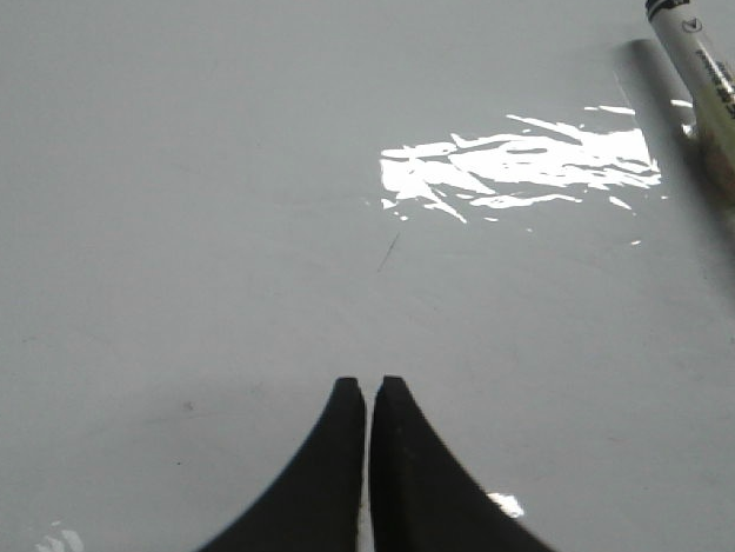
Query: Range to the point at (723, 192)?
Result: 21.2 cm
Query: Camera-to-point at (291, 487) range?
Result: 7.6 cm
Query: In this photo, does the point at (289, 334) lie less than 13 cm from the point the shot was taken from?
Result: No
Query: How much farther off is the point at (495, 233) than the point at (600, 518)?
Result: 2.9 cm
Query: Is the point at (154, 165) less than 15 cm away from where the picture was taken?
Result: No
Query: Find the depth of the point at (307, 474).
Result: 7.9 cm
